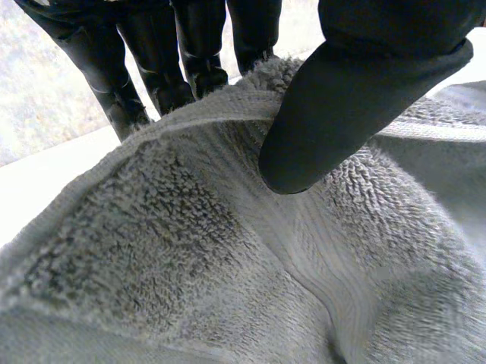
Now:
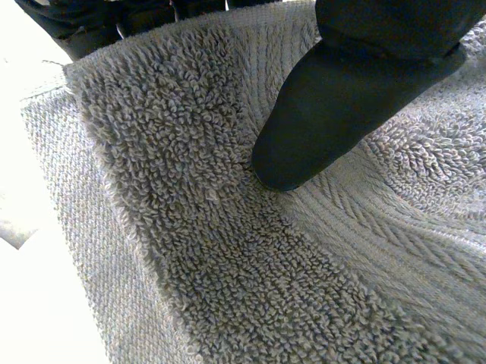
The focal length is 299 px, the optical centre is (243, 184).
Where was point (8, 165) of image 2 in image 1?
out of view
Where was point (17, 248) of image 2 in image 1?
out of view
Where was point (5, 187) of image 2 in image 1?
out of view
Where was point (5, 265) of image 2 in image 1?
out of view
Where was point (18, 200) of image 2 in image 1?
out of view
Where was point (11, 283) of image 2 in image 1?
out of view
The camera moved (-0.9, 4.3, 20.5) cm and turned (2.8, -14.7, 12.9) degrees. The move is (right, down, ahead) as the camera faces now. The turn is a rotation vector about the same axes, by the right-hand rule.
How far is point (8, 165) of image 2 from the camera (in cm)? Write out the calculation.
Same point in image 1: out of view, so can't triangulate
Depth by eye ≈ 47.2 cm
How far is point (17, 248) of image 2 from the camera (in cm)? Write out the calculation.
Same point in image 1: out of view, so can't triangulate
Depth by eye ≈ 49.9 cm
